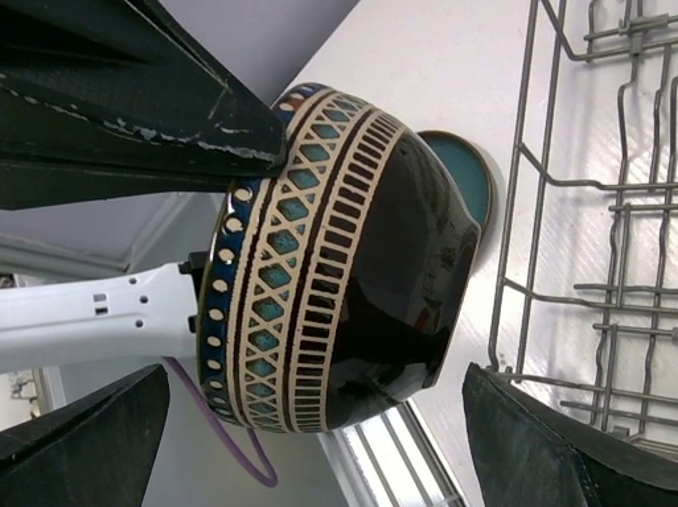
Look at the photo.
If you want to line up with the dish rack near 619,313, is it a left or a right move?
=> right
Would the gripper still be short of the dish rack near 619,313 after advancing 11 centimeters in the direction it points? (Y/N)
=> Y
